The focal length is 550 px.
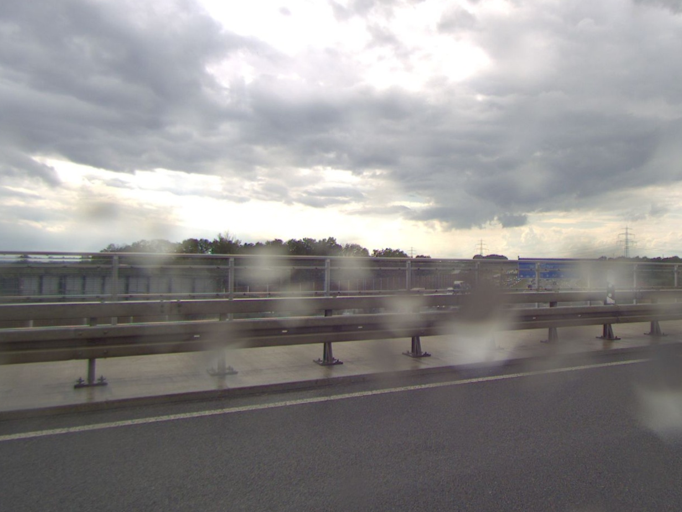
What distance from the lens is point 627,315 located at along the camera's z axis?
29.6 feet

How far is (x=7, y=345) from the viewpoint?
219 inches

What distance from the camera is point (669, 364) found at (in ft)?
22.9

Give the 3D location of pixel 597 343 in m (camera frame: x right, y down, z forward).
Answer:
(4.05, 1.33, 8.23)

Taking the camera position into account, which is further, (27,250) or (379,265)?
(379,265)

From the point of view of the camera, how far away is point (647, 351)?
7.92 metres

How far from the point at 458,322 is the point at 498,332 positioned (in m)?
2.18

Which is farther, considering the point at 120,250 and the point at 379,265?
the point at 379,265

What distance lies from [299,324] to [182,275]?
31128 millimetres

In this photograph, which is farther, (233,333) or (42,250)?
(42,250)

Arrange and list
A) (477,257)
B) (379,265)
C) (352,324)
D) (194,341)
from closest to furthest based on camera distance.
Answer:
1. (194,341)
2. (352,324)
3. (379,265)
4. (477,257)

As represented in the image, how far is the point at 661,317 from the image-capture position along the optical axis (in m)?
11.4

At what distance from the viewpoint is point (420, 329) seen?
733 cm

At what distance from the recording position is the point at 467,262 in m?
12.1

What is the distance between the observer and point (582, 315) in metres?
8.57

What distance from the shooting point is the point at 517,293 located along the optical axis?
329 inches

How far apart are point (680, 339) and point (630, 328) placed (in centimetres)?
102

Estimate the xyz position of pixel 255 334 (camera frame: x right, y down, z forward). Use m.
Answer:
(-0.97, 0.88, 6.46)

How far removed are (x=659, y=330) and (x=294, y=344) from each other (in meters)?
6.72

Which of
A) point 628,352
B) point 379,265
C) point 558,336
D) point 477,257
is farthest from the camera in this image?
point 477,257

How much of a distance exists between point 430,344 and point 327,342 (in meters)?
1.61

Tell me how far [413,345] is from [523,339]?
2100mm

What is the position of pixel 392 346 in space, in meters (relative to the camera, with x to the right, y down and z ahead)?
(0.79, 1.29, 8.14)
